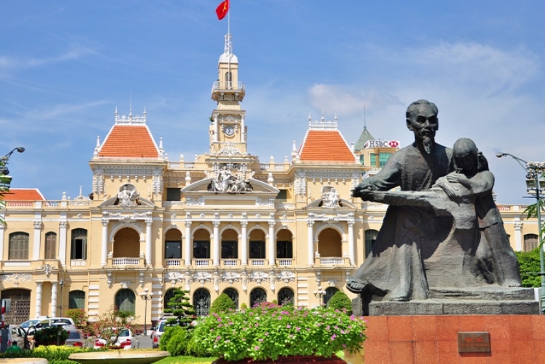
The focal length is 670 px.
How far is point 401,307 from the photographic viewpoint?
8883 mm

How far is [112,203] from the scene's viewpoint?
49.6 metres

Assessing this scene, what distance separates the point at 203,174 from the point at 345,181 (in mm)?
11217

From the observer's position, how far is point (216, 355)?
24.5ft

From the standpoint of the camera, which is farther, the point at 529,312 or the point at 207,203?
the point at 207,203

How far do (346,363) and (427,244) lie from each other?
2.49m

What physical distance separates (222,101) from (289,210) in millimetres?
10520

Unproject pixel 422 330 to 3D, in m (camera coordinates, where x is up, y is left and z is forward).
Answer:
(-1.90, -1.93, 8.62)

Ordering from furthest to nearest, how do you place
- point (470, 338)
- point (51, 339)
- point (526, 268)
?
point (526, 268) > point (51, 339) > point (470, 338)

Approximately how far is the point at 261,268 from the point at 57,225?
15.6m

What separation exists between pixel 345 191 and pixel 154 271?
52.3ft

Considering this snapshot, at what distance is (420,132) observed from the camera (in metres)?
9.63

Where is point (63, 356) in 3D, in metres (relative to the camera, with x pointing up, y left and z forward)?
(-4.51, 5.42, 17.42)

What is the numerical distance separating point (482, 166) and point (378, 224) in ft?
145

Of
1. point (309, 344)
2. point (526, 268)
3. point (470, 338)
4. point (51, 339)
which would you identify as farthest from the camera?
point (526, 268)

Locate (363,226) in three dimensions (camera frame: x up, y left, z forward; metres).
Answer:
(-3.50, -7.17, 52.91)

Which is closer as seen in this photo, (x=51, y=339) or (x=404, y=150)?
(x=404, y=150)

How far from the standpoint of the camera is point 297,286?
50.6 meters

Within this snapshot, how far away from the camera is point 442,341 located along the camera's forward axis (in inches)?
338

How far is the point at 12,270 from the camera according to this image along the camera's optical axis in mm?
48125

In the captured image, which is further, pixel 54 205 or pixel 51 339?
pixel 54 205

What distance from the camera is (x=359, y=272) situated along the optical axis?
31.4ft

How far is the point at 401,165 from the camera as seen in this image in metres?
9.80
